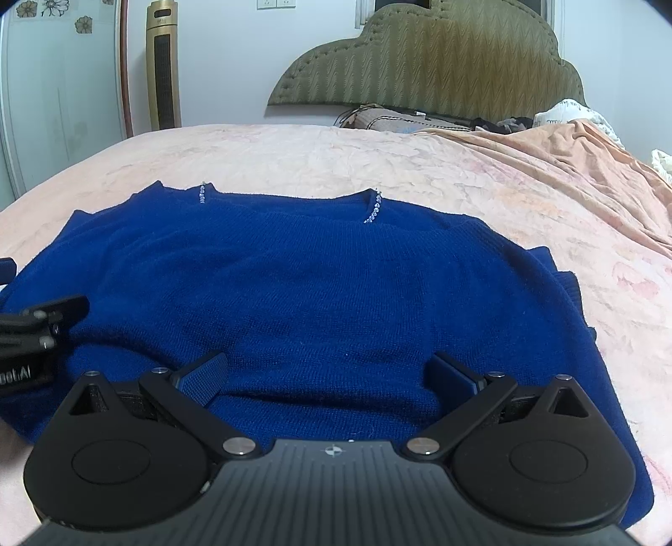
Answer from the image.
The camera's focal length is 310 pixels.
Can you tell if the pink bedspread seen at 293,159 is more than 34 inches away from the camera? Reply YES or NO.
NO.
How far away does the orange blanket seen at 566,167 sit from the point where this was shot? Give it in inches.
18.4
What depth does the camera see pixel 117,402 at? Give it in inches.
2.5
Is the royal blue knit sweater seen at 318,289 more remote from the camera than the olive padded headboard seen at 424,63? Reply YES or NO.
NO.
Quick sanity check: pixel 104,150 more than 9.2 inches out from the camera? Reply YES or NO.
YES.
